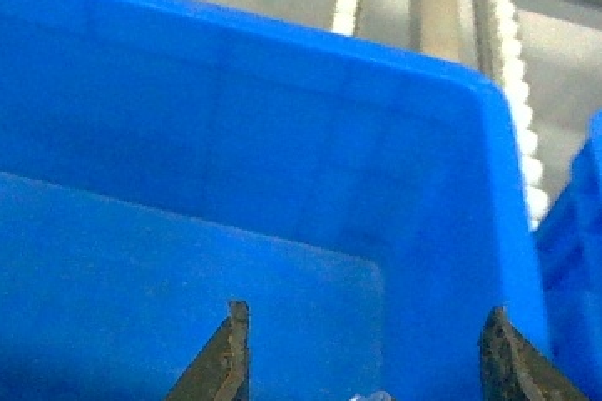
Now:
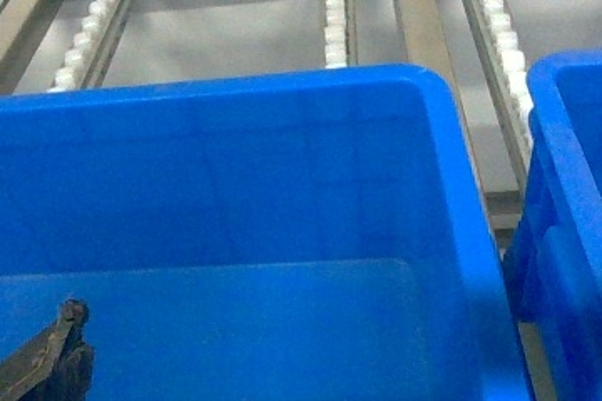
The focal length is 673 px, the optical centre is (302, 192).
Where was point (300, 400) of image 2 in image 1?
hidden
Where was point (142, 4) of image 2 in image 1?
out of view
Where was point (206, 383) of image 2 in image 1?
[139, 340]
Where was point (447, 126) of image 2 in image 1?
[504, 148]
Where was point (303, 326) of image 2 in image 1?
[258, 306]
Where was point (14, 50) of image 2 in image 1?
out of view
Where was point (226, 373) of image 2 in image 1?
[164, 335]
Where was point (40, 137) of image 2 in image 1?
[35, 13]
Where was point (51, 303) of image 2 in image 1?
out of view
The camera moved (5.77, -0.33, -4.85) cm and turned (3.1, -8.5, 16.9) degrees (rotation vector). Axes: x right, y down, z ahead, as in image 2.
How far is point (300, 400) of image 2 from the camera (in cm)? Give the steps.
Same point in image 1: hidden, so can't triangulate
Depth by eye ≈ 42.6 cm
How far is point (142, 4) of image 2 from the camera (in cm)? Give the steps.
Same point in image 1: out of view, so can't triangulate
Depth by eye ≈ 103.9 cm
